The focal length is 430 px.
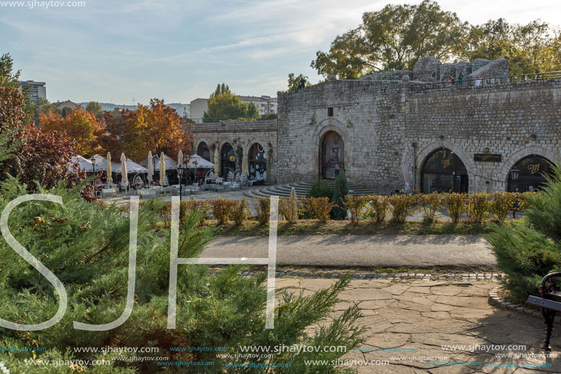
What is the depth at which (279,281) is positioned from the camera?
6.56 m

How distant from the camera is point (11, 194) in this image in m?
3.23

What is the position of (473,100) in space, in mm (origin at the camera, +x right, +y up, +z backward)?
(7203, 3229, -16149)

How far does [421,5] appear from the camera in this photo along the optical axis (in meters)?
29.6

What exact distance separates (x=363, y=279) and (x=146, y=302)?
14.5 feet

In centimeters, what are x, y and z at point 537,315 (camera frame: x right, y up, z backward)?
(279, -139, -471)

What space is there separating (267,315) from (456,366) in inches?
79.1

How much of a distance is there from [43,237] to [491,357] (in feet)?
12.5

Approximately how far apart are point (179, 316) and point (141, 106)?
1004 inches

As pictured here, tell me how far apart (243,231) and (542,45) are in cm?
2751

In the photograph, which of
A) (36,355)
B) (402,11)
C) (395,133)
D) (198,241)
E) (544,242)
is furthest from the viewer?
(402,11)

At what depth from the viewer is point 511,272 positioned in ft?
16.6

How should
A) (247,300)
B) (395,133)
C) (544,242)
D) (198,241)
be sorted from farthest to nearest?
(395,133)
(544,242)
(198,241)
(247,300)

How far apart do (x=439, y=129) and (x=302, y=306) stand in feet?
52.9

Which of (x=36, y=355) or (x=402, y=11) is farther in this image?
(x=402, y=11)

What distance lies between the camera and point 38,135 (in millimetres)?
7865

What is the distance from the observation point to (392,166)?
19.1 meters

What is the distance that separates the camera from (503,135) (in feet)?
50.5

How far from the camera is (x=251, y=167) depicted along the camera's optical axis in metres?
28.9

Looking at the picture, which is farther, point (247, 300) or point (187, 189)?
point (187, 189)

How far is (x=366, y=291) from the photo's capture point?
5913 millimetres

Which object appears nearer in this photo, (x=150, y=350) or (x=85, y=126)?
(x=150, y=350)

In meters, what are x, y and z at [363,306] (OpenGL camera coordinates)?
(1.01, -1.46, -5.29)
